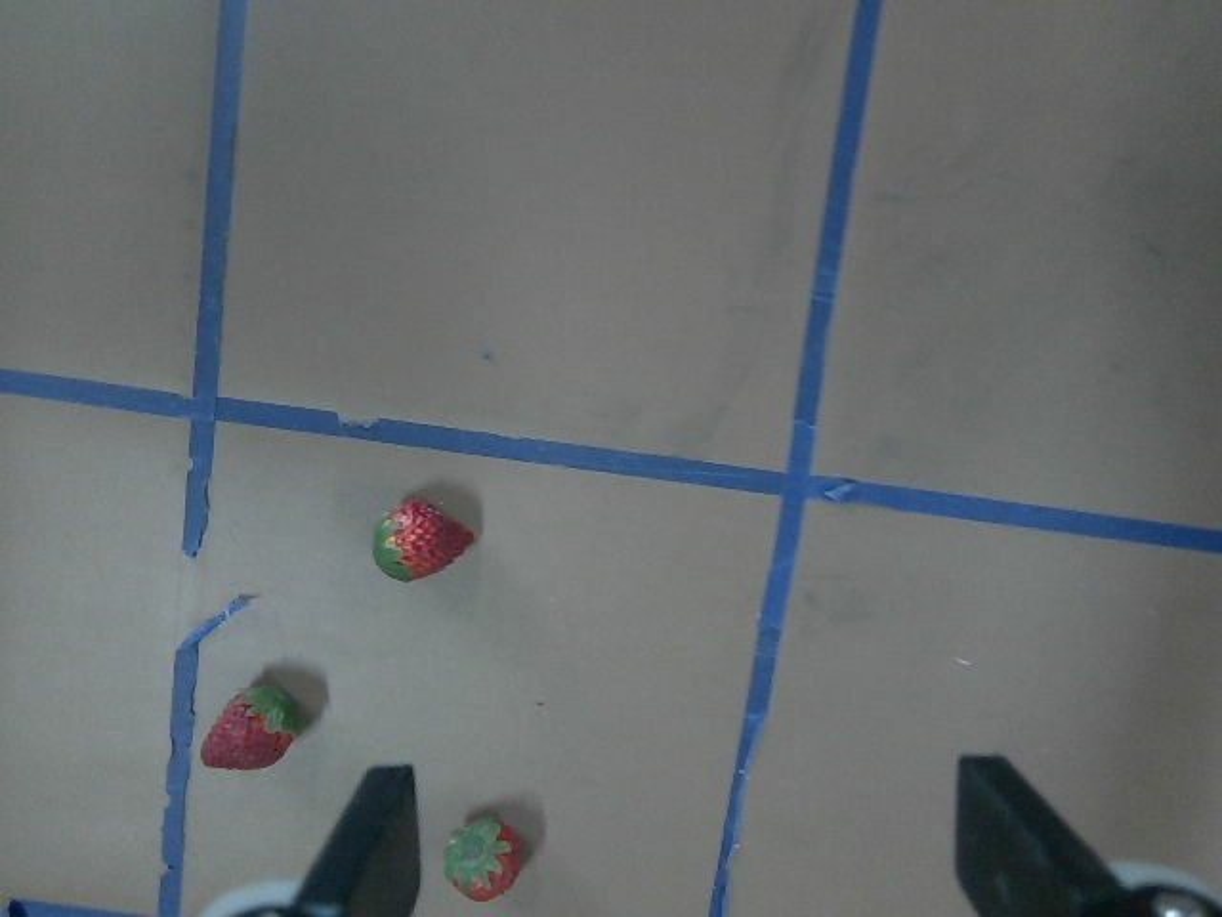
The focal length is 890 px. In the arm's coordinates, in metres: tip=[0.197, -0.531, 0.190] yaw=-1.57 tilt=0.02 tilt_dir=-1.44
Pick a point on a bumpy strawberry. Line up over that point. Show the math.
Bumpy strawberry: pixel (256, 726)
Where the gripper would land: (639, 548)
Gap right in the image ≈ -0.155 m
Gap up in the image ≈ -0.064 m
Image right, in the arm's axes = (cos(yaw), sin(yaw)) = (cos(-1.57), sin(-1.57)) = (0.001, -1.000)
Image up, in the arm's axes = (-sin(yaw), cos(yaw)) = (1.000, 0.001)
Move = gap right × image right + gap up × image up = -0.155 × (0.001, -1.000) + (-0.064) × (1.000, 0.001) = (-0.064, 0.155) m
Goal = tip + move = (0.197, -0.531) + (-0.064, 0.155) = (0.133, -0.376) m
Distance to move = √((-0.064)² + 0.155²) = 0.168 m
Already lined up (within 0.02 m)? 0.168 ≥ 0.02, so no
